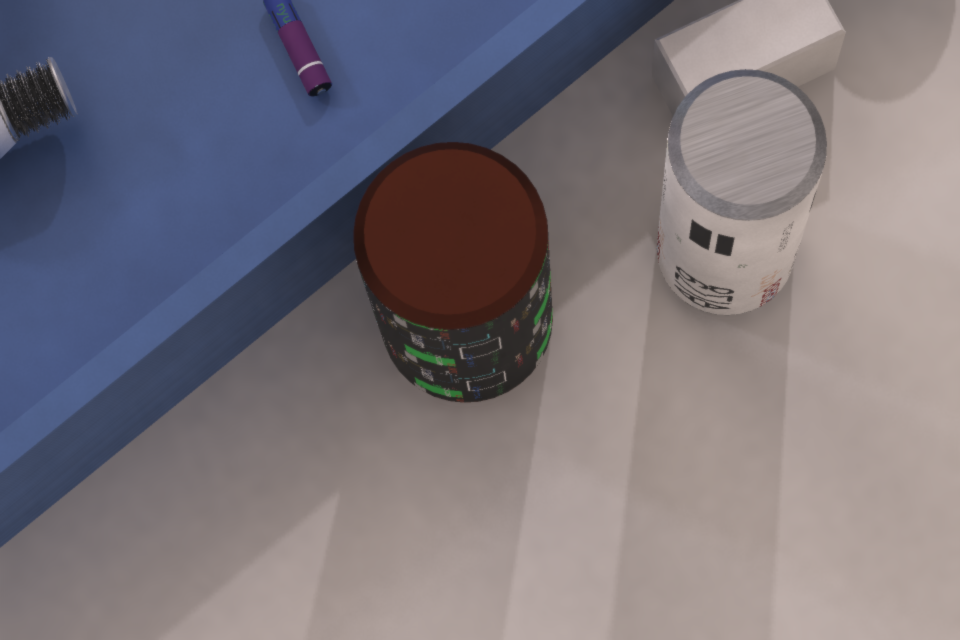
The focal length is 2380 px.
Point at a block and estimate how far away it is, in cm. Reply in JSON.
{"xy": [750, 43], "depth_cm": 89.7}
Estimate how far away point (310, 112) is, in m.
0.94
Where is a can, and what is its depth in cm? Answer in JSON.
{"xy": [738, 189], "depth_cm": 78.7}
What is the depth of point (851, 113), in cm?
93.3
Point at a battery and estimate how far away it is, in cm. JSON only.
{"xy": [298, 46], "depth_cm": 93.5}
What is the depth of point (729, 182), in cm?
78.8
